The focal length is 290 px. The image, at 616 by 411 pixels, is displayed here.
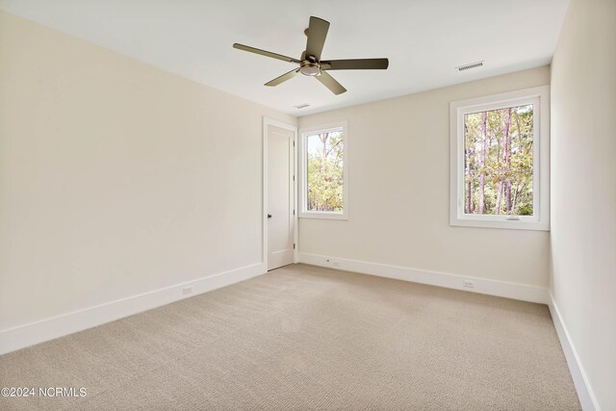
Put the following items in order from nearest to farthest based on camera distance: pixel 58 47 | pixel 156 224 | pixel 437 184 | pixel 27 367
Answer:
pixel 27 367, pixel 58 47, pixel 156 224, pixel 437 184

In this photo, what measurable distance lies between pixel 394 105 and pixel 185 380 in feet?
13.5

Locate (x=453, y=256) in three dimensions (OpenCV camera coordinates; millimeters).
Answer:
(1935, 677, 3842)

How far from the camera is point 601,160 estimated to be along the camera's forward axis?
1.50 meters

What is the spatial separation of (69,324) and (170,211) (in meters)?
1.39

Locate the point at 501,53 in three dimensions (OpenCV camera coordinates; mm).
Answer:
(1963, -1540, 2932)

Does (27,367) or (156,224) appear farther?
(156,224)

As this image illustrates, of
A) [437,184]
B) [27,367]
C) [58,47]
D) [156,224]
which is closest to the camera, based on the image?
[27,367]

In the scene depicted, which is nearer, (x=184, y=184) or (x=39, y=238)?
(x=39, y=238)

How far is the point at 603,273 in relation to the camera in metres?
1.44

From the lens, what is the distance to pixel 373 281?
4.17 meters

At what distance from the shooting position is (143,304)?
123 inches

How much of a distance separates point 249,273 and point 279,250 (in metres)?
0.80

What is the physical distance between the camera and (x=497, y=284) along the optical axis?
353 centimetres

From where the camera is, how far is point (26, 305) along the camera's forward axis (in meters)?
2.38

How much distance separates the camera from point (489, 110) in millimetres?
3643

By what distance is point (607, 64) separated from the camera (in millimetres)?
1379

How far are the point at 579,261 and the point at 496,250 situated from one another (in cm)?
169

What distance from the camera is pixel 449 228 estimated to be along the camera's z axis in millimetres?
3865

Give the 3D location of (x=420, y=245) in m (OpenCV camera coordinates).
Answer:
(1.59, 0.57, 4.10)

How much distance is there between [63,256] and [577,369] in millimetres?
4004

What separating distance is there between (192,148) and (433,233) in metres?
3.37
